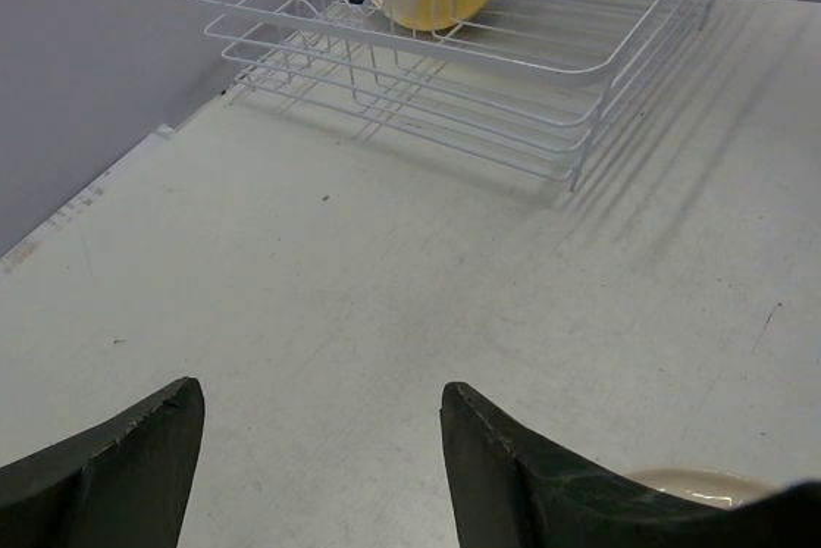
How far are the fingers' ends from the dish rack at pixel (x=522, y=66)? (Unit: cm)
That's about 29.7 cm.
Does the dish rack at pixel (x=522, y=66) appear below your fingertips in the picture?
No.
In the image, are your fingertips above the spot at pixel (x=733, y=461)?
Yes.
